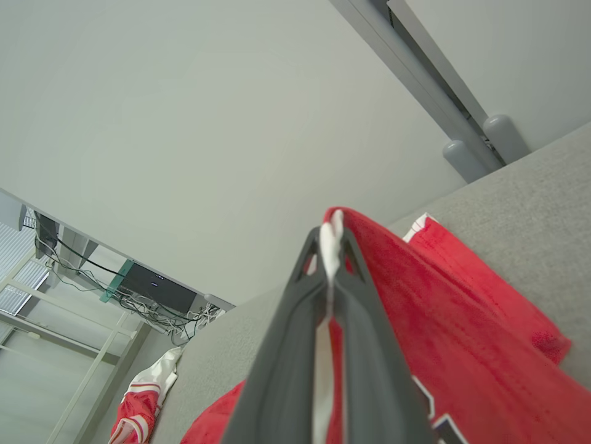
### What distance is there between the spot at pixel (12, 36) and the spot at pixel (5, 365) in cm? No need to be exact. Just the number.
254

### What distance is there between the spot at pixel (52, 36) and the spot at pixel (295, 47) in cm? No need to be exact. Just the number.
42

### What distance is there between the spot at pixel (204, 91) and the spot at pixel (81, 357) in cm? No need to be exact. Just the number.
264

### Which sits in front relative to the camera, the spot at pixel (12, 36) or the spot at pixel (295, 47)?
spot at pixel (295, 47)

